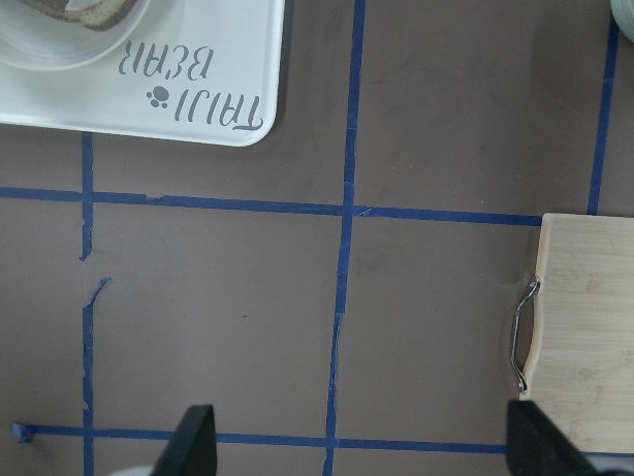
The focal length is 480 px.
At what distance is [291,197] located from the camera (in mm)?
453

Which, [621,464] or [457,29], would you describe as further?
[621,464]

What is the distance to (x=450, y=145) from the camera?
17.64 inches

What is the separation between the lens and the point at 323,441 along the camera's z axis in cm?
48.5

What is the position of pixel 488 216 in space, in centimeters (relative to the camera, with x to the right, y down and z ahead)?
(16.4, -2.1, 45.7)

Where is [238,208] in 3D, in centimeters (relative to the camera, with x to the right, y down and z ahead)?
(-7.4, -2.8, 45.3)

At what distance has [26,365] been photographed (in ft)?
1.53

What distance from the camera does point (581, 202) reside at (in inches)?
17.96

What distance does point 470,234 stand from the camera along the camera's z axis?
1.507 feet

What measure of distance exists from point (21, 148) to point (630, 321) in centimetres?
59.6

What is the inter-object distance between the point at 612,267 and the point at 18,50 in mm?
582

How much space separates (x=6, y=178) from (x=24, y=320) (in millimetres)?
135

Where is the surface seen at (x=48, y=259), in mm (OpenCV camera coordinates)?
(-253, 20, 454)

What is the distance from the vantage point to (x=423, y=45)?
1.433 ft

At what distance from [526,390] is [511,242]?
147 mm

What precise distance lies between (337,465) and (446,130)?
34.9 centimetres

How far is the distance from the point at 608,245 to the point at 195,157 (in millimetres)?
394

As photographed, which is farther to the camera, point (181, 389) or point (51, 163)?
point (181, 389)

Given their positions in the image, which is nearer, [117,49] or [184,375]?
[117,49]

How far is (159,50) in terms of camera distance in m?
0.43

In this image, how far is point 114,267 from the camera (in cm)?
45.6
